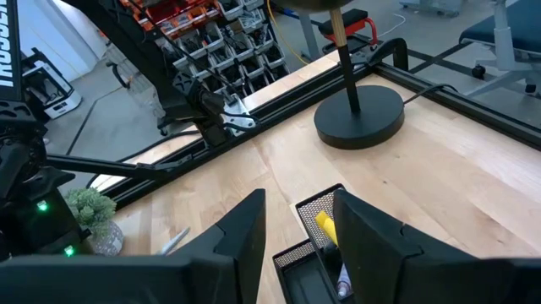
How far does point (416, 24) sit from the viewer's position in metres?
2.480

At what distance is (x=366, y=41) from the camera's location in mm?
2450

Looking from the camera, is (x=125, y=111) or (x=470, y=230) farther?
(x=125, y=111)

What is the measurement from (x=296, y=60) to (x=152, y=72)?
241.5cm

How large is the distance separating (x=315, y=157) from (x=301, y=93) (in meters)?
0.203

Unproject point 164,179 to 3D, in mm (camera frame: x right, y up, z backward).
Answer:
(-221, -53, -562)

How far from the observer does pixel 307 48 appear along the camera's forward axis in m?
2.810

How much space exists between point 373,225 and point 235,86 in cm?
218.4

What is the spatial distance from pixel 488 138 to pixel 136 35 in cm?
52.3

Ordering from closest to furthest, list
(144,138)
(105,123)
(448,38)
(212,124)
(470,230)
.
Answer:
(470,230)
(212,124)
(448,38)
(144,138)
(105,123)

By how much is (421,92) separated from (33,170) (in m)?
0.543

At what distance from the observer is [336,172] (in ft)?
1.402

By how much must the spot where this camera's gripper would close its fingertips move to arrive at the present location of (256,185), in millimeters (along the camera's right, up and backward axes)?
(-37, -36, -362)

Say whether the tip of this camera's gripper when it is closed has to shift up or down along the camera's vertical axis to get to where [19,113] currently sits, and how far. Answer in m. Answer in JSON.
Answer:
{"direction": "up", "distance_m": 0.059}

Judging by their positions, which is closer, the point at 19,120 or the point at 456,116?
the point at 19,120

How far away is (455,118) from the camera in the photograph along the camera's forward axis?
416mm

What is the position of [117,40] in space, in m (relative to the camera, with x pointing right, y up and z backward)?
(-0.225, 0.165, -0.394)

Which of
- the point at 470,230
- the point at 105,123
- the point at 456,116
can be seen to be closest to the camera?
the point at 470,230

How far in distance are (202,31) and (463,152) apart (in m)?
1.951

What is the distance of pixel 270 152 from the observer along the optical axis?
52.4 centimetres

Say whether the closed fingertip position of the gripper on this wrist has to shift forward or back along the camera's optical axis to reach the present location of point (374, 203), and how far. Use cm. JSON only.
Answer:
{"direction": "forward", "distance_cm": 25.4}

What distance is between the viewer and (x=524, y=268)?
34 millimetres

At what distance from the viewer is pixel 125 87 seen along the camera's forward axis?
12.806 ft

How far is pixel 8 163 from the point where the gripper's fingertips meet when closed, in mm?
289

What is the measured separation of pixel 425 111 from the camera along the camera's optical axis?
45.1 cm

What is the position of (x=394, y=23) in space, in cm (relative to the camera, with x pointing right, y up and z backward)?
(120.9, 128.7, -266.6)
